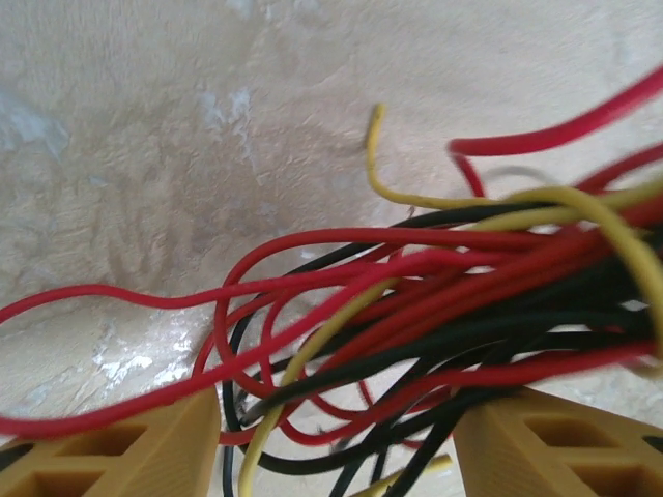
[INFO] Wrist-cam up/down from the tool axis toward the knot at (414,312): up
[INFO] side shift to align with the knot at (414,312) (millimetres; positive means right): 14
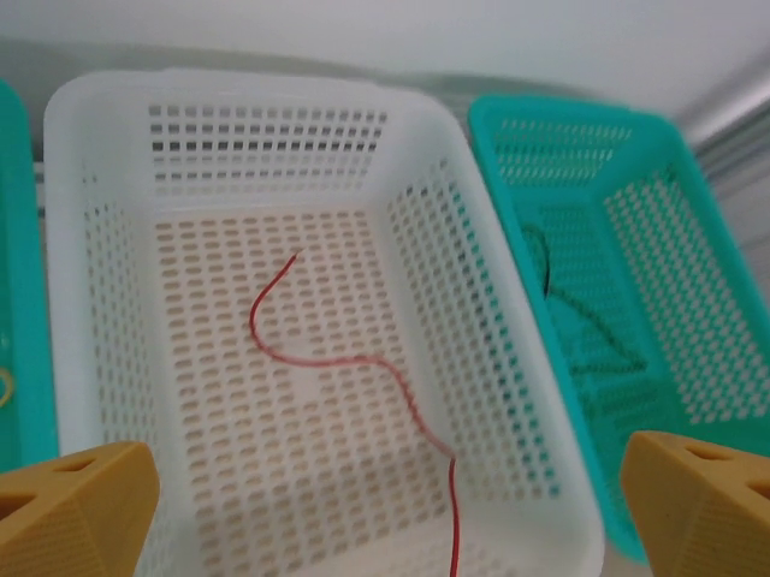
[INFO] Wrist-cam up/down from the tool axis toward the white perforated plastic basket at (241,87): up
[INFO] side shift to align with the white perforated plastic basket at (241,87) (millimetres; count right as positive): -91
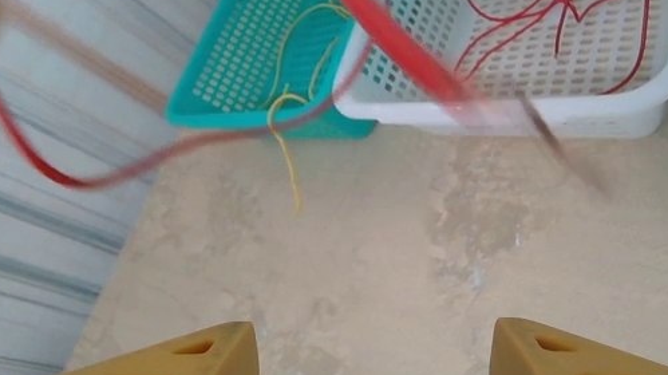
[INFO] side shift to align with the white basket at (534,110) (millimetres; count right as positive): 96
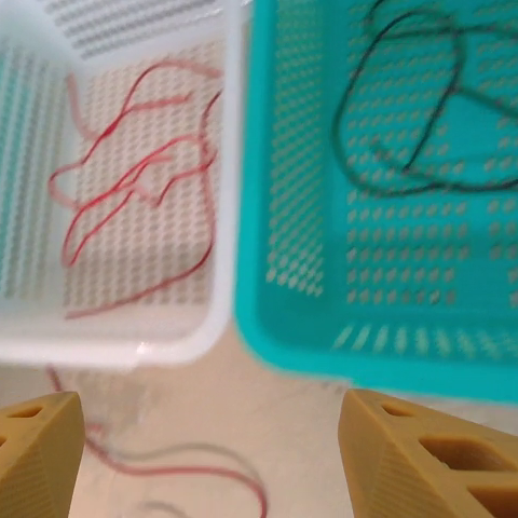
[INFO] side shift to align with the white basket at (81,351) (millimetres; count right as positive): -83
